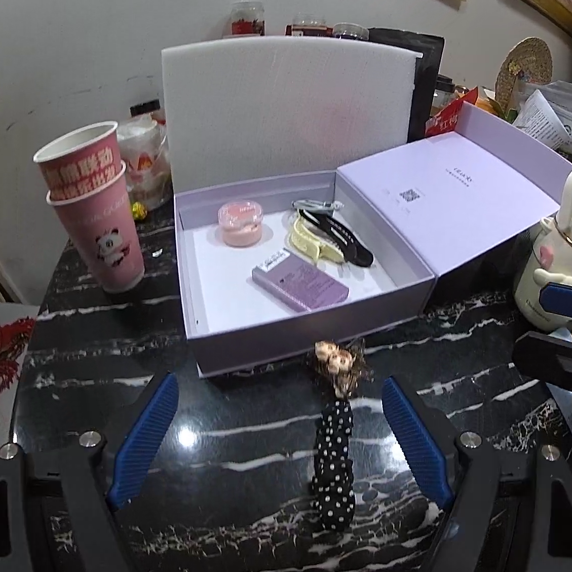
[INFO] the pink blush jar @ (240, 218) width, estimated (m): 0.051
[INFO] the white foam slab @ (274, 106)-the lilac box @ (431, 204) closer to camera: lilac box
[INFO] estimated depth of the black hair clip @ (355, 254) (m): 0.323
[INFO] the pink blush jar @ (240, 218) depth from viewpoint (m): 0.358
